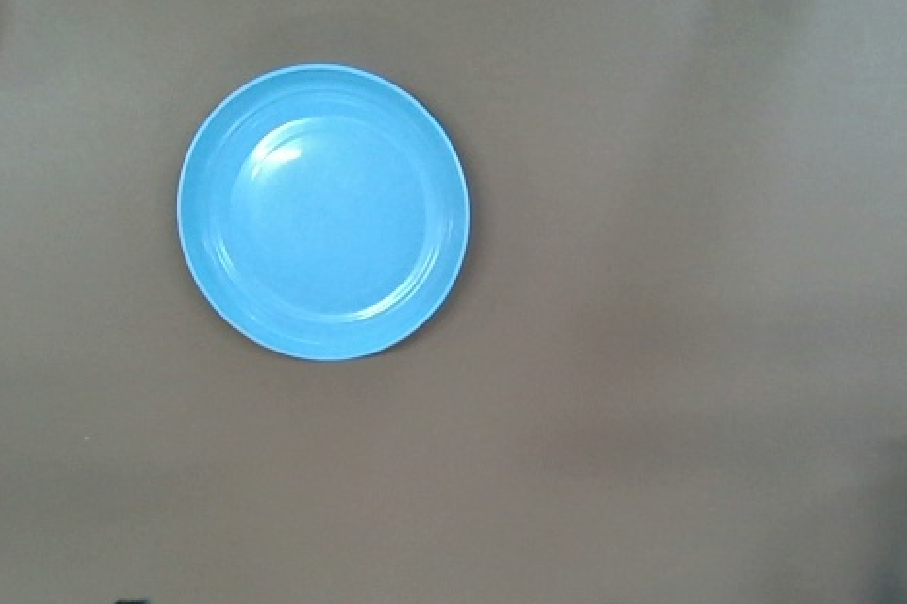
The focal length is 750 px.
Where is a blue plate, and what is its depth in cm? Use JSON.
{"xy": [321, 193], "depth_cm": 52.1}
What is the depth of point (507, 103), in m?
0.512
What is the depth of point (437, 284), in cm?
52.6
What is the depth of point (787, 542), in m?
0.580
